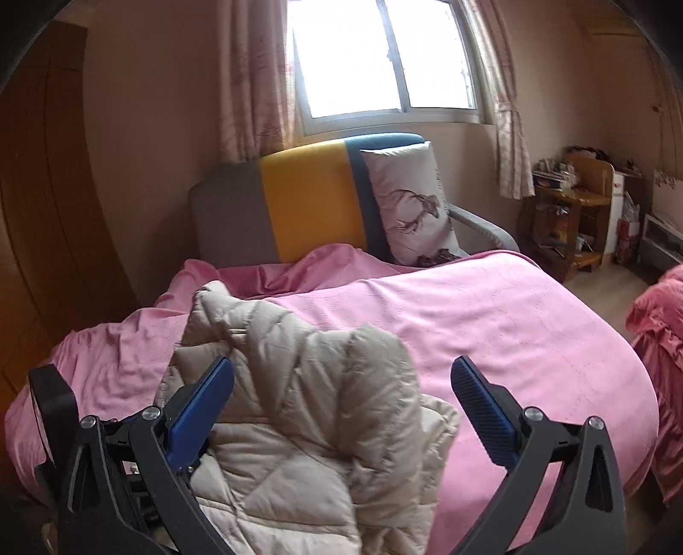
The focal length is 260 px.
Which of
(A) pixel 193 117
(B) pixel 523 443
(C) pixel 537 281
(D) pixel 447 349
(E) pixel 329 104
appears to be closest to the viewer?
(B) pixel 523 443

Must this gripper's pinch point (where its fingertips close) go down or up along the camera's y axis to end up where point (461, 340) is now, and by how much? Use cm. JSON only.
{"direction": "down", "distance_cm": 5.3}

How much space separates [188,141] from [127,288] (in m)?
1.066

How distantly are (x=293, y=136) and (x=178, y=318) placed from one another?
1029 mm

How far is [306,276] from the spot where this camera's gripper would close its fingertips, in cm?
94.7

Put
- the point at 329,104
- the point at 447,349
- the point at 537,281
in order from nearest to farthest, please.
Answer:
1. the point at 447,349
2. the point at 537,281
3. the point at 329,104

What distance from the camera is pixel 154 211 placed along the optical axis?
1234 mm

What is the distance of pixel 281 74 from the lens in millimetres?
963

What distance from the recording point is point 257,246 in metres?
1.185

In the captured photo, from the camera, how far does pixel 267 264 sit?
120.3cm

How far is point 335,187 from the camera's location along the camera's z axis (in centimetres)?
114.2

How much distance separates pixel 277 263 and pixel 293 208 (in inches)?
10.29

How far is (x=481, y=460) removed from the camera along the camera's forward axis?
23.2 centimetres

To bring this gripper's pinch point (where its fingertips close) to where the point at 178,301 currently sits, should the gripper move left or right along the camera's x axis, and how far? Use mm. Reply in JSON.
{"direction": "left", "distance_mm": 528}

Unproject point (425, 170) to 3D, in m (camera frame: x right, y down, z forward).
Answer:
(0.388, -0.524, 1.063)

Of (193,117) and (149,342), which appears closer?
(149,342)

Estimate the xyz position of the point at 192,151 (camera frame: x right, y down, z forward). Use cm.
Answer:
(-79.1, -73.7, 113.5)

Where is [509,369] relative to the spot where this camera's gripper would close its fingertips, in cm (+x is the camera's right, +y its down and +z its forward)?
(26.1, 8.9, 20.3)

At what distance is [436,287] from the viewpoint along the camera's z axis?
0.555 m

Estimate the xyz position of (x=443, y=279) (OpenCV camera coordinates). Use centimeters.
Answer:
(23.9, -1.8, 57.5)

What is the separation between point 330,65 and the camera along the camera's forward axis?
45.26 inches

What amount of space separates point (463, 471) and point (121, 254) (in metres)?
1.941

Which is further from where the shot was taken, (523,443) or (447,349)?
(447,349)

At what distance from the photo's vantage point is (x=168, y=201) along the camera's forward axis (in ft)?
4.038

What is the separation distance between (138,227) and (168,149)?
1.685ft

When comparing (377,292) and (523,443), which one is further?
(377,292)

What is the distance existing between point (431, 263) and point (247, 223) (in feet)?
2.818
